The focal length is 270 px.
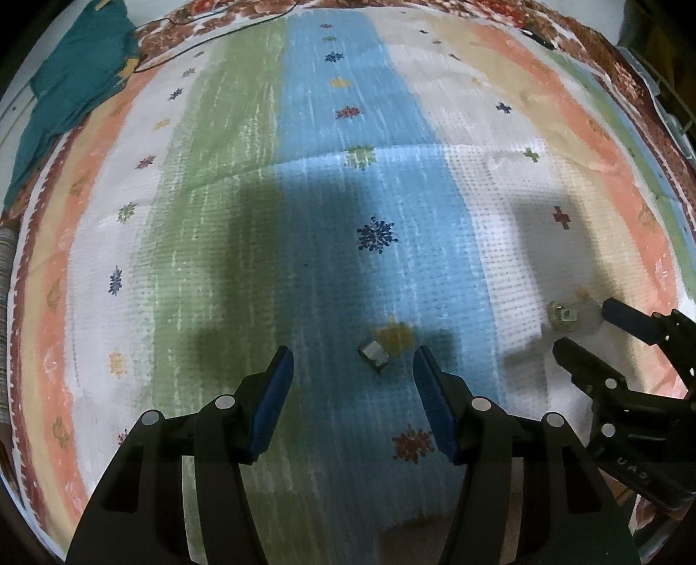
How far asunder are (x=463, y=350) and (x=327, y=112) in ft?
0.64

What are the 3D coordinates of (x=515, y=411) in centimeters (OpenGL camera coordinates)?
(9.5, -7.2, -12.2)

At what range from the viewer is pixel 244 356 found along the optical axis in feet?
0.42

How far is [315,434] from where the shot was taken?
4.69 inches

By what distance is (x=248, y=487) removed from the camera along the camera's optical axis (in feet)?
0.35

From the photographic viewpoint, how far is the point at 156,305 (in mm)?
135

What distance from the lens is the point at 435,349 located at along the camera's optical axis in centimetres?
13.3

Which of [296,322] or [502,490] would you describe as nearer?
[502,490]

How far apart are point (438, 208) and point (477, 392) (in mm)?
110

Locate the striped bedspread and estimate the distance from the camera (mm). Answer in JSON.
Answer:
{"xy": [305, 196], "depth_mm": 158}

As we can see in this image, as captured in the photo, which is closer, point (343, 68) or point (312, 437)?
point (312, 437)

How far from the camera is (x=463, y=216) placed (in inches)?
5.95

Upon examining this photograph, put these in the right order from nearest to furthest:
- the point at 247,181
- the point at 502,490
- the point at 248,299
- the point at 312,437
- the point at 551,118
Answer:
1. the point at 502,490
2. the point at 312,437
3. the point at 248,299
4. the point at 247,181
5. the point at 551,118

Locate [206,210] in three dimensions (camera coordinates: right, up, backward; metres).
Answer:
(-0.098, 0.051, -0.155)

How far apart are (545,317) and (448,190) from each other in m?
0.10

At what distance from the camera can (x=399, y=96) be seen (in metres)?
0.18

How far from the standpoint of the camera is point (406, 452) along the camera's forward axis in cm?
11.8

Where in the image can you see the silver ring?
(373, 354)

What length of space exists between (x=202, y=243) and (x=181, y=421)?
0.374ft
